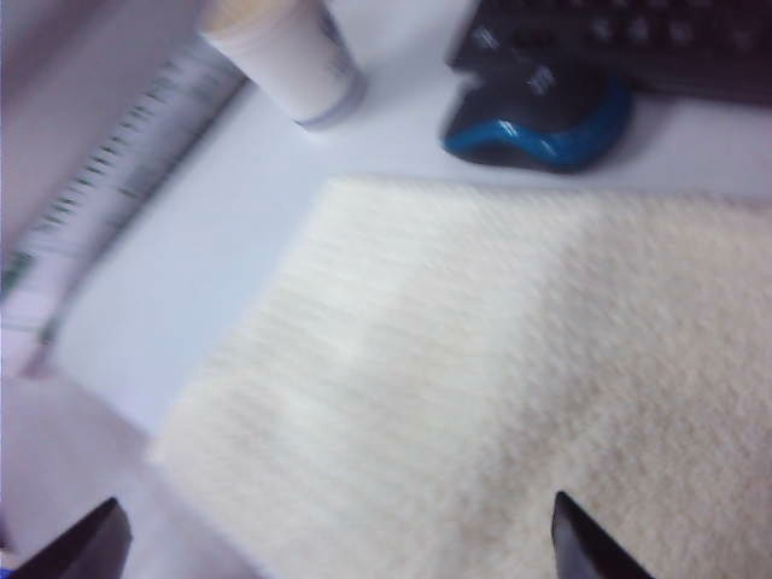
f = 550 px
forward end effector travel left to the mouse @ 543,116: 19 centimeters
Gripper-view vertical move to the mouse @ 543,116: up
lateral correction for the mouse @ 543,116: right
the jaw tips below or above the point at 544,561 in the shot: above
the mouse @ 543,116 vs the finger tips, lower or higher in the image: higher
